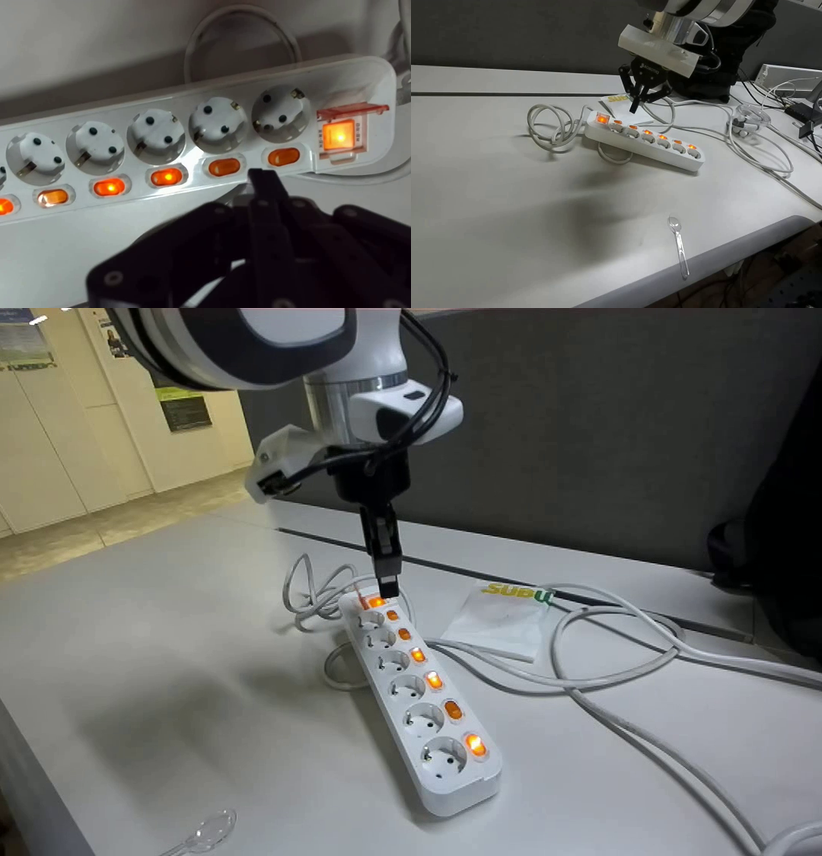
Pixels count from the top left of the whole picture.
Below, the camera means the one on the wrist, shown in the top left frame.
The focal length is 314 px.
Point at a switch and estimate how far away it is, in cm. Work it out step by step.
Location: (283, 156)
Edges: (268, 159), (300, 154)
Span in pixels = sqrt((300 - 268)^2 + (159 - 154)^2) = 32 px
True span ≈ 2.3 cm
Depth = focal length * true span / span in pixels = 314 * 2.3 / 32 = 22.6 cm
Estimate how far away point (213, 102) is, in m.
0.21
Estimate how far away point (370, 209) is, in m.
0.30
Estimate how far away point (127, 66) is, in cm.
23.8
